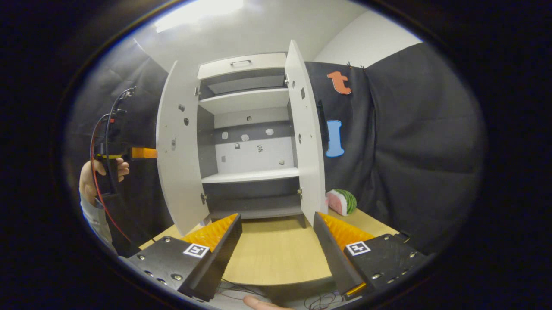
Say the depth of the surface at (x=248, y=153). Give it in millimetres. about 852 mm
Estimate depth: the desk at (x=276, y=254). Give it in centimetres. about 46.8 cm
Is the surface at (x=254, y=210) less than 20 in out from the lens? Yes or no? no
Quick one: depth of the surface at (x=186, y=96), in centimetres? about 44.9 cm
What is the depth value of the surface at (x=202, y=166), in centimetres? about 64.4 cm
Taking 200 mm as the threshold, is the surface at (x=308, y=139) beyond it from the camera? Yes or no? yes
